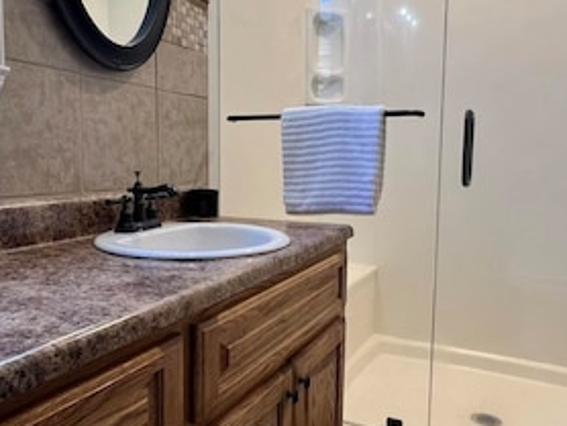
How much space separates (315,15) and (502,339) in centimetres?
175

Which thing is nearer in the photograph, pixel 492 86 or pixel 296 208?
pixel 296 208

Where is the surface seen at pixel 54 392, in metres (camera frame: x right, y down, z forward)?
(-0.26, 0.20, 0.57)

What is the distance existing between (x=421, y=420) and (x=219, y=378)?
1259 millimetres

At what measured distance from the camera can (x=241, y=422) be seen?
96 cm

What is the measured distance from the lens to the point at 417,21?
2.44 m

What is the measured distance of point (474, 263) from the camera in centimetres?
246

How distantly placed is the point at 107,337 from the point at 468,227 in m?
2.14

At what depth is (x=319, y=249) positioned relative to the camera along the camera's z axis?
4.03 feet

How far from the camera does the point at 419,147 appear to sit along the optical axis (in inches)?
100

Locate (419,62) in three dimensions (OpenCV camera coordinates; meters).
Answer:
(0.63, -0.71, 2.46)

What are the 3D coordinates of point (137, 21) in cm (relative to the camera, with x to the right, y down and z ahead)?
(-41, -53, 141)

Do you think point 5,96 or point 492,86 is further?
point 492,86

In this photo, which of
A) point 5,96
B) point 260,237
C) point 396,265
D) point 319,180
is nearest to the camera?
point 5,96

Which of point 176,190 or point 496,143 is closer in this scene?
point 176,190

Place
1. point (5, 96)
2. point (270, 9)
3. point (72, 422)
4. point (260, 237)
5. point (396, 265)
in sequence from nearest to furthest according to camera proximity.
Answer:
point (72, 422), point (5, 96), point (260, 237), point (270, 9), point (396, 265)

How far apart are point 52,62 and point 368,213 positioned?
96cm

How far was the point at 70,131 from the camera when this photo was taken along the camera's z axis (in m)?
1.22

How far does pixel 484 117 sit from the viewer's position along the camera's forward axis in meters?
2.41

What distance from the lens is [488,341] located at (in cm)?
244

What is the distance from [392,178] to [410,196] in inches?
5.0

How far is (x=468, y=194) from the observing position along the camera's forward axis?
2.45 metres

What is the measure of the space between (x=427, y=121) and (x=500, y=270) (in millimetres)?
769
